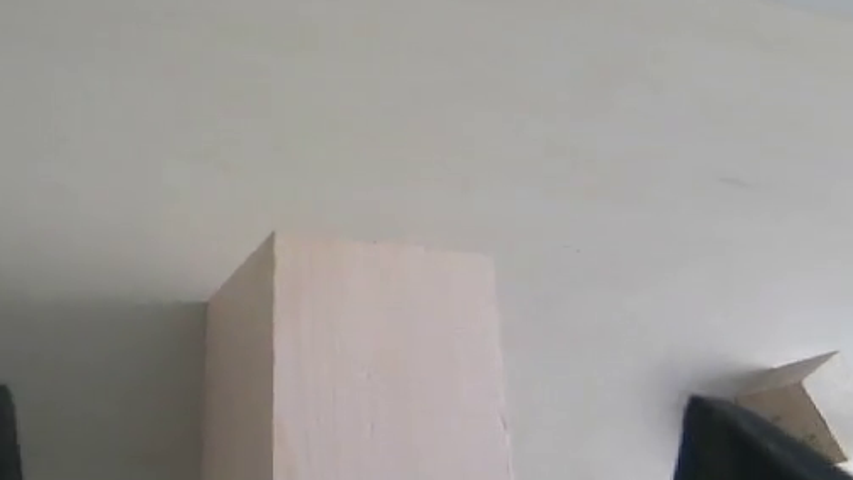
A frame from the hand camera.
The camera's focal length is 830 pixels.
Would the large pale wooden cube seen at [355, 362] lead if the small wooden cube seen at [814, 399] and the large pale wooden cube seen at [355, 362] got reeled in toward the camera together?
Yes.
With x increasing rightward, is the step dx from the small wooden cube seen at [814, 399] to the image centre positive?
No.
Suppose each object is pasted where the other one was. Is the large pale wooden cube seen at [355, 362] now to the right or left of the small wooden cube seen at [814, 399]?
Right.
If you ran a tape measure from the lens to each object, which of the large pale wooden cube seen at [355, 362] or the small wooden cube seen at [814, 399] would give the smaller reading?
The large pale wooden cube.
